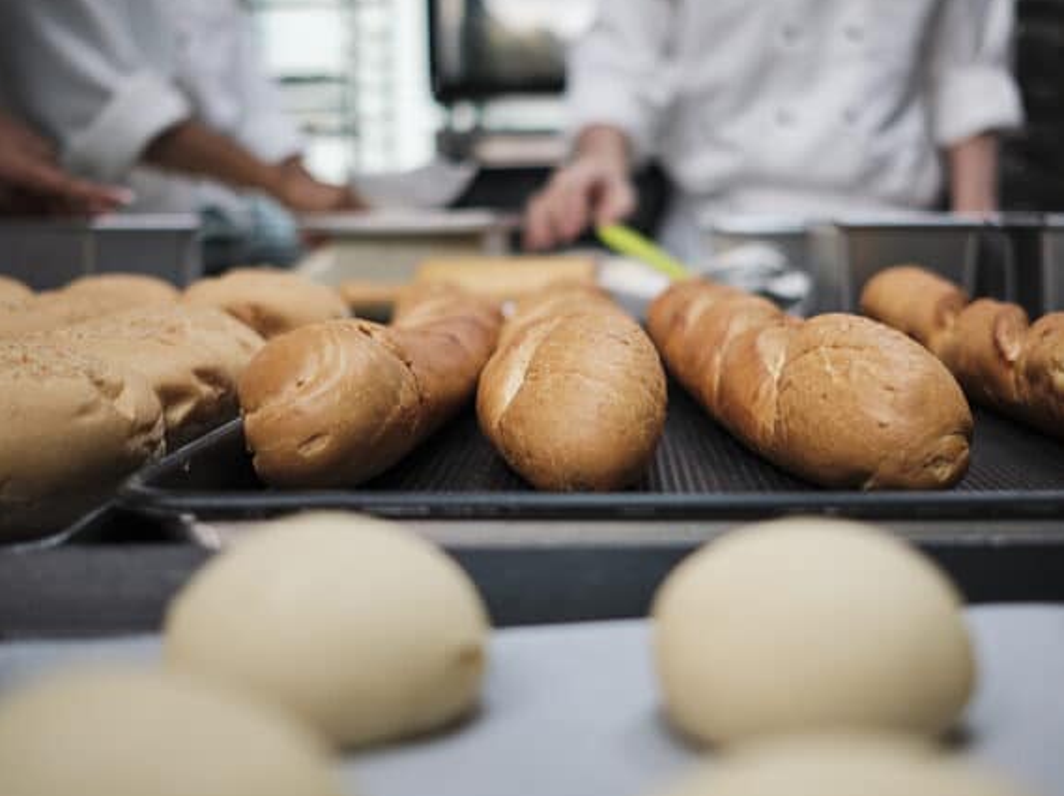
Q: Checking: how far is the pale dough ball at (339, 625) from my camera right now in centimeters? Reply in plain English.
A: Depth: 52.2 cm.
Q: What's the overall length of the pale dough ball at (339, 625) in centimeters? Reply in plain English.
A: I'd put the pale dough ball at (339, 625) at 10.4 cm.
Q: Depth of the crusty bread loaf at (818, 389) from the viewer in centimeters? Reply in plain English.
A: The depth is 65.2 cm.
